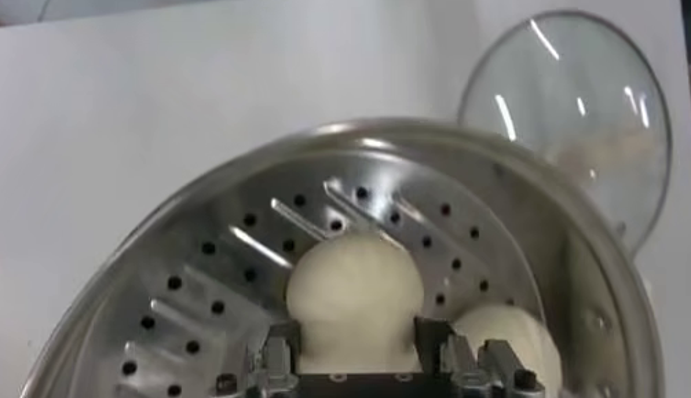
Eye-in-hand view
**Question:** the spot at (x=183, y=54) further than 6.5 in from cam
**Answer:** Yep

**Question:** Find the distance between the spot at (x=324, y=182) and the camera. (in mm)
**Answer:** 242 mm

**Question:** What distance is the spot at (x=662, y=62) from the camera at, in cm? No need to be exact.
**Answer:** 54 cm

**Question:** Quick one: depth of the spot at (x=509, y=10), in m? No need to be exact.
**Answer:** 0.47 m

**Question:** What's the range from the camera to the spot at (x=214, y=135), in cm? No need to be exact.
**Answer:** 37 cm

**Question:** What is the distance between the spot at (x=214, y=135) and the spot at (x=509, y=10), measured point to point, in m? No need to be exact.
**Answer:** 0.32 m

